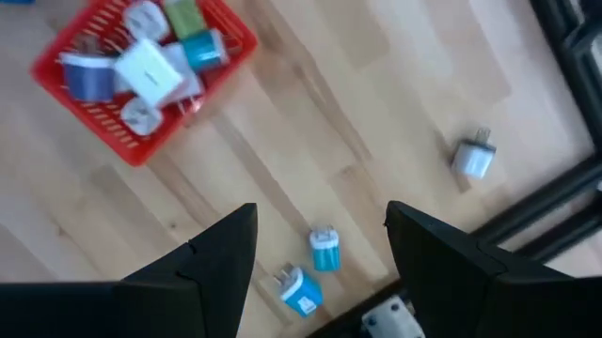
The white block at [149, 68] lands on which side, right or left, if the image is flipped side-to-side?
Right.
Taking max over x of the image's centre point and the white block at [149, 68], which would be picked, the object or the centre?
The centre.
